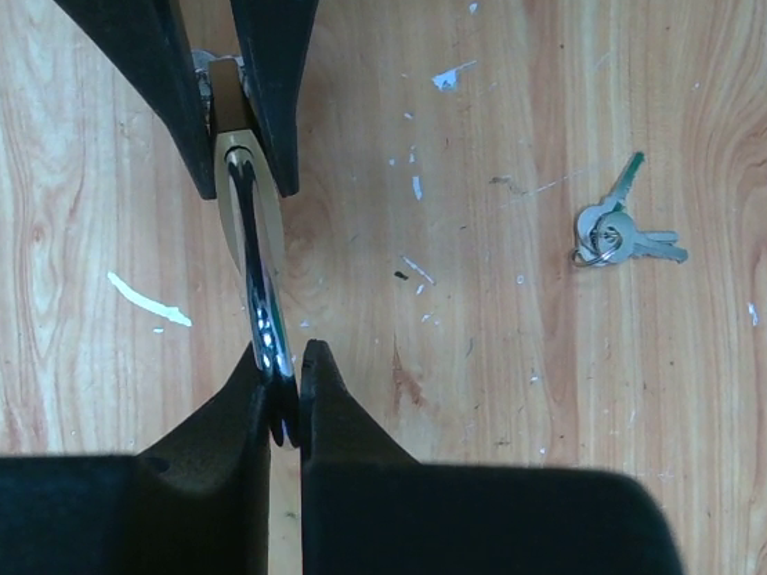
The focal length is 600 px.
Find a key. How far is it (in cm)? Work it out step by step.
Pixel: (610, 205)
Endpoints: (578, 236), (638, 171)
Span in pixels = √((638 - 578)² + (236 - 171)²) = 88 px
True span ≈ 3.6 cm
Distance from the camera = focal length · true span / span in pixels = 600 · 3.6 / 88 = 24.5 cm
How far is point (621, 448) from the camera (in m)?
0.239
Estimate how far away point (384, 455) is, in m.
0.081
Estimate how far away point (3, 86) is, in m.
0.202
